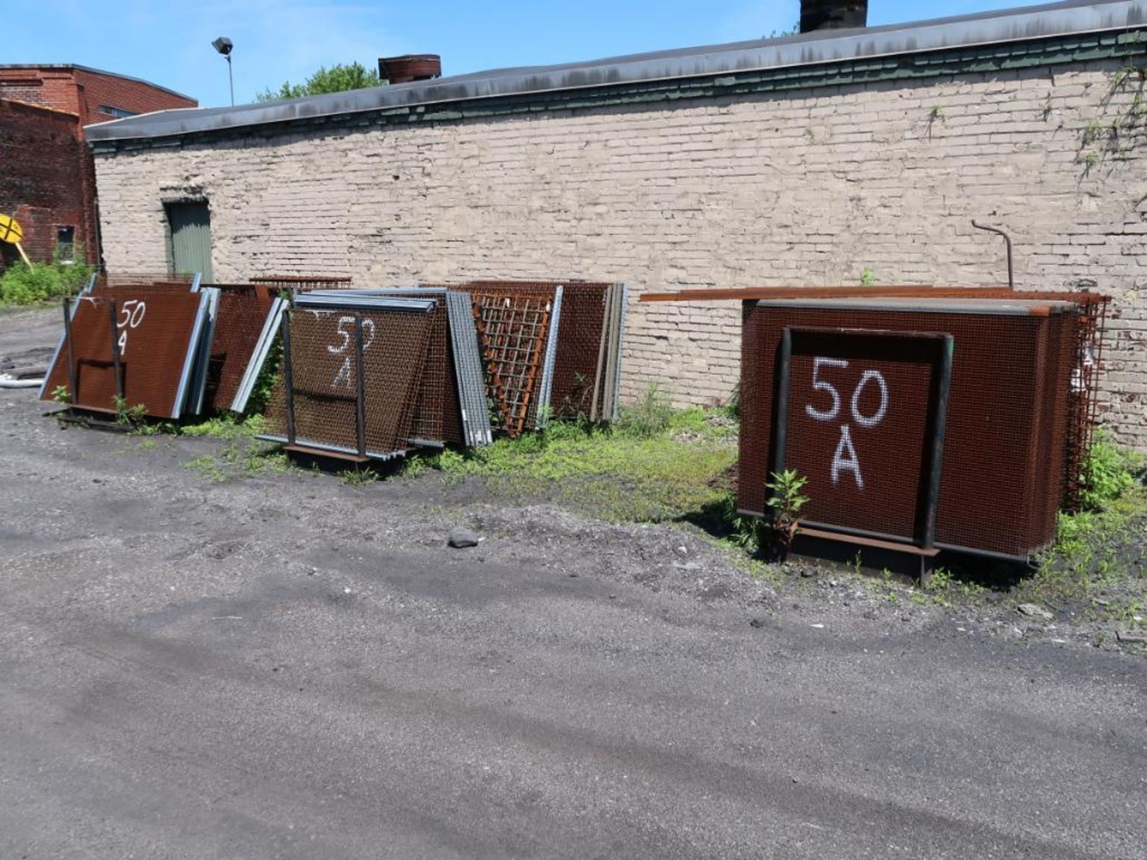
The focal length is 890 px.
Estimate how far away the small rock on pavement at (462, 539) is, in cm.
621.9
